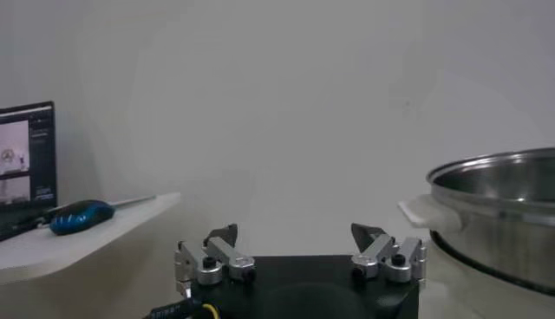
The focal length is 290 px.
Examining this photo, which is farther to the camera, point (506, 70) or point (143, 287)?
point (143, 287)

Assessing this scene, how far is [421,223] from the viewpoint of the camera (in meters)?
0.296

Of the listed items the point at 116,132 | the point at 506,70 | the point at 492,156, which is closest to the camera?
the point at 492,156

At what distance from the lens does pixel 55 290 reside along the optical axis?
80.6 cm

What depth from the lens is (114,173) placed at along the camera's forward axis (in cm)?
73.9

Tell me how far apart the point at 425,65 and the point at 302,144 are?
0.305m

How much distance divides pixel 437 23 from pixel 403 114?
193 mm

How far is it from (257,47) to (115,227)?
18.35 inches

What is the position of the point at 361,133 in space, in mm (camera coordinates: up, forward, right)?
(68, 630, 184)

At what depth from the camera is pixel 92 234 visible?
38.7cm

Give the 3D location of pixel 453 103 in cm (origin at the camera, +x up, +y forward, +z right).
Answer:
(12.6, 59.2, 36.8)

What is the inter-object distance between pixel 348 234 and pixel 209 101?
0.450 meters

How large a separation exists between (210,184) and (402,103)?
47.7 centimetres

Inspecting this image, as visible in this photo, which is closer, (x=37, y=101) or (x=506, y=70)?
(x=506, y=70)

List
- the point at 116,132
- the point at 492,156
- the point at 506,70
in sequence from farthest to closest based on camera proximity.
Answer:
the point at 116,132
the point at 506,70
the point at 492,156

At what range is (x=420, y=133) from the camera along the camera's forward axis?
0.610 metres

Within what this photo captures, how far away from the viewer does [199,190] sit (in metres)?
0.708

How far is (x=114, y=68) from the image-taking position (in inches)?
27.86

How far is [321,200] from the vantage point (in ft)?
2.178

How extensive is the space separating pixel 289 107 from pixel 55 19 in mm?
642

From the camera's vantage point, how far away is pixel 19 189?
0.641m

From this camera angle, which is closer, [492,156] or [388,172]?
[492,156]

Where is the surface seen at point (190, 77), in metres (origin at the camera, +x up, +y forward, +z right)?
(0.206, 0.679, -0.208)
